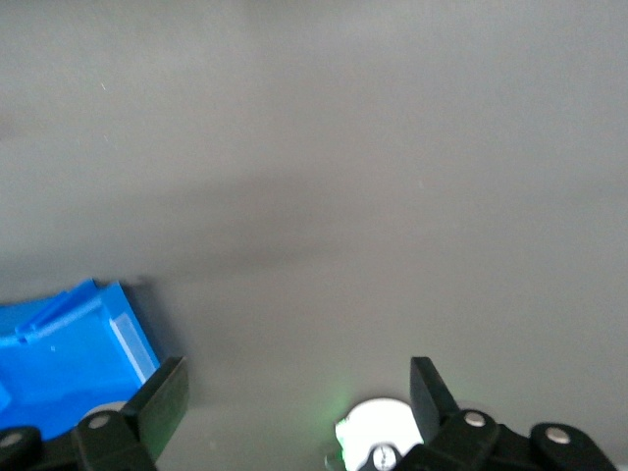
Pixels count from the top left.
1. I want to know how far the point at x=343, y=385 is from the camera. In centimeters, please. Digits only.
71.5
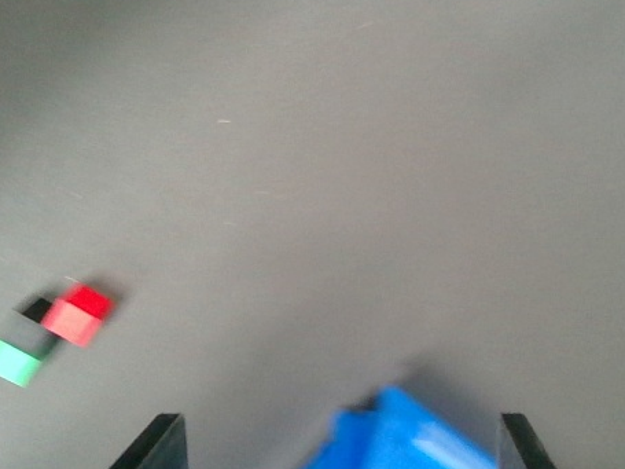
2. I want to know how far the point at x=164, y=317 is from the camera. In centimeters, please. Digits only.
53.1
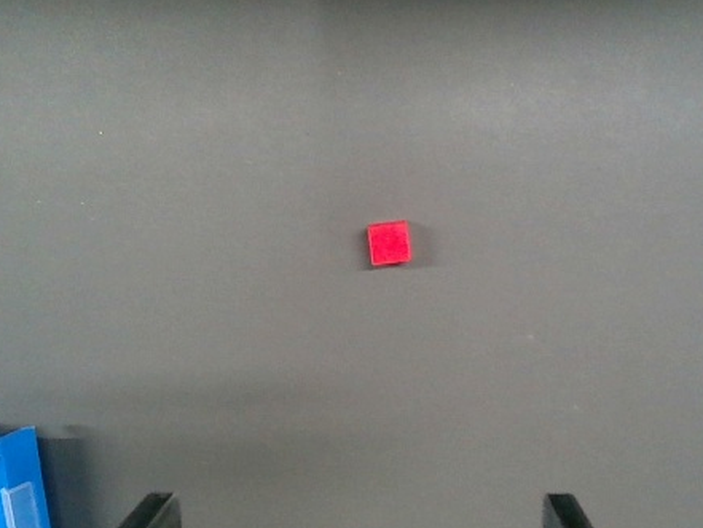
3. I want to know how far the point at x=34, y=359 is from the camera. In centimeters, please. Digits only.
63.6
